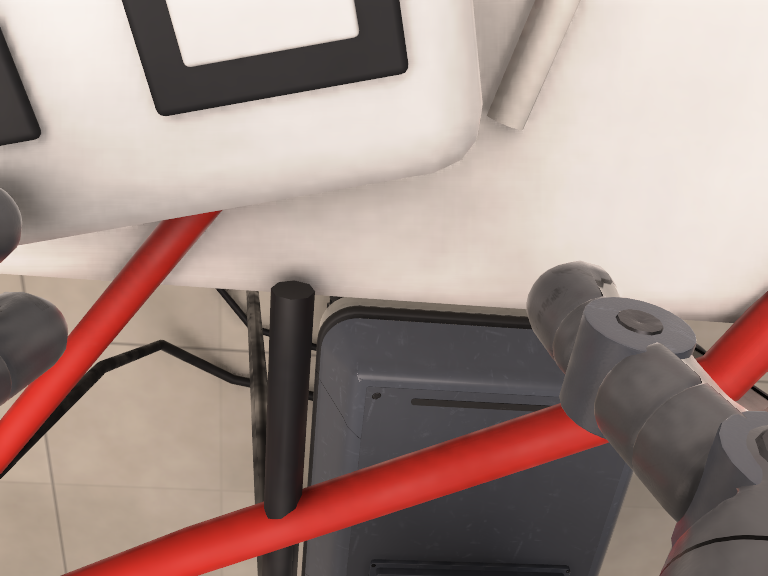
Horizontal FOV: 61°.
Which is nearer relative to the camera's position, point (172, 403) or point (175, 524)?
point (172, 403)

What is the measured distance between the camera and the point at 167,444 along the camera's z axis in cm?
115.3

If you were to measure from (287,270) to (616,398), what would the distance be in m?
0.105

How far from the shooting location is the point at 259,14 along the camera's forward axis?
107 mm

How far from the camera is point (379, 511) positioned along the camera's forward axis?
0.678ft

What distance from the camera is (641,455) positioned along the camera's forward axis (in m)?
0.095

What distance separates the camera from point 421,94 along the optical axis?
0.118 m

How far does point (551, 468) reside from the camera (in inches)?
34.81

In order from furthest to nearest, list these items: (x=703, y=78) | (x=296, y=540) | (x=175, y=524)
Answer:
(x=175, y=524) → (x=296, y=540) → (x=703, y=78)

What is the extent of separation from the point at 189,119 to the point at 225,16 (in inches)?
0.79

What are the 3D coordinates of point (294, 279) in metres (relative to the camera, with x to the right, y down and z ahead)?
(-0.025, -0.002, 0.185)

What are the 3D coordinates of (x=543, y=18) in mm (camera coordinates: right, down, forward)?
(36, -61, 149)

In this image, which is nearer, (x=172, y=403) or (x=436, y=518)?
(x=436, y=518)

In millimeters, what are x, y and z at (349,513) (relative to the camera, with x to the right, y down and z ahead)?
(-11, 71, 206)

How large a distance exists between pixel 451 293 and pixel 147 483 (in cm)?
115.0

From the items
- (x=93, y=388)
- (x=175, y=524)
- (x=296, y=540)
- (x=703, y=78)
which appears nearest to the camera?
(x=703, y=78)

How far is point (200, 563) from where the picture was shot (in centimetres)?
21.2

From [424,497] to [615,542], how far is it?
1281mm

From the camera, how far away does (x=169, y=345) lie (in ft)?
3.279

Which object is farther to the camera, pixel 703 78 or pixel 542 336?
pixel 703 78

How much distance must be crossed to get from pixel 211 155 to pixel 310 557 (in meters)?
0.996

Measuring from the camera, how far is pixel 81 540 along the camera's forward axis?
4.068 ft

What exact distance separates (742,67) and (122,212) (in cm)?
15.0
